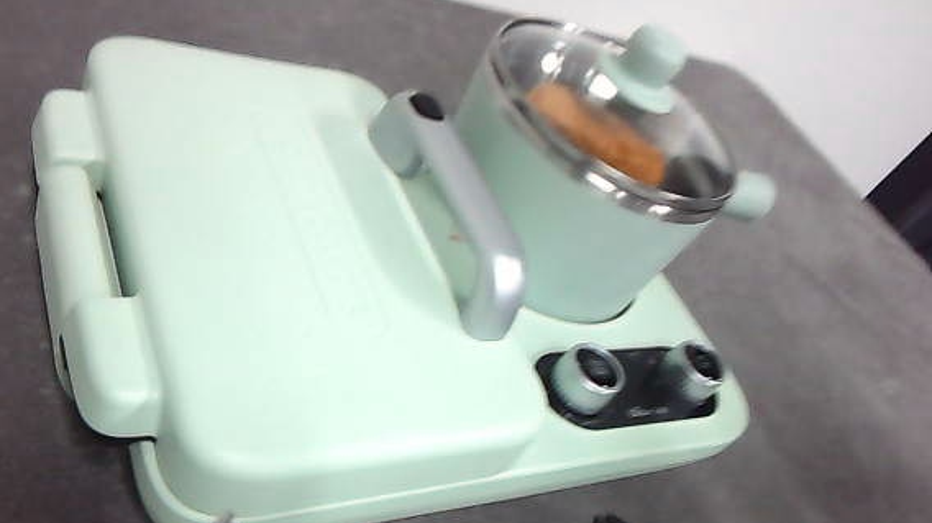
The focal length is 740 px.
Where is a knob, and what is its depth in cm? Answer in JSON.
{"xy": [588, 372], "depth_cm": 37.4}
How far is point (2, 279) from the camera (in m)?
0.360
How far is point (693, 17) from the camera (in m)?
0.955
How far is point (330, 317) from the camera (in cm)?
30.9
